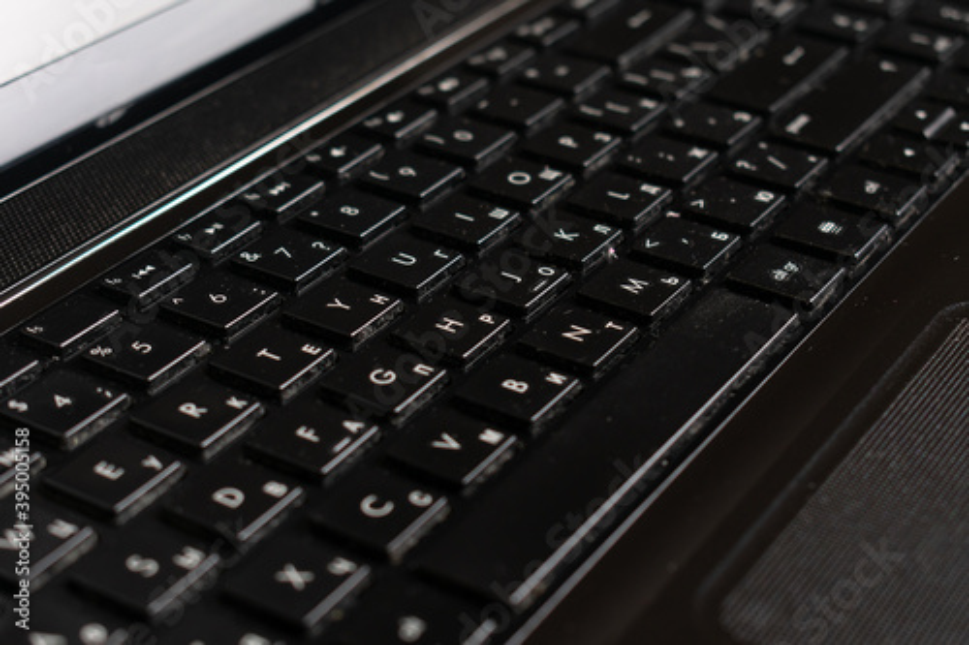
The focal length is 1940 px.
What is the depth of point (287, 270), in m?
0.311
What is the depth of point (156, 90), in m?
0.341
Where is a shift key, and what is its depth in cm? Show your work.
Pixel: (851, 103)
Opposite edges: (785, 138), (919, 66)
Apparent span = sqrt((919 - 785)^2 + (138 - 66)^2) = 152 px
Actual span ≈ 2.8 cm
Distance = focal length * actual span / apparent span = 1940 * 2.8 / 152 = 35.7 cm
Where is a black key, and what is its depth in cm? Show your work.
Pixel: (603, 465)
Opposite edges: (456, 582), (770, 307)
Apparent span = sqrt((770 - 456)^2 + (582 - 307)^2) = 417 px
Actual span ≈ 5.9 cm
Distance = focal length * actual span / apparent span = 1940 * 5.9 / 417 = 27.4 cm
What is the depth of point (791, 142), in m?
0.351
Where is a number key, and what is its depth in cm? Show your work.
Pixel: (148, 355)
Opposite edges: (86, 357), (208, 351)
Apparent span = sqrt((208 - 86)^2 + (357 - 351)^2) = 122 px
Actual span ≈ 1.8 cm
Distance = focal length * actual span / apparent span = 1940 * 1.8 / 122 = 28.6 cm
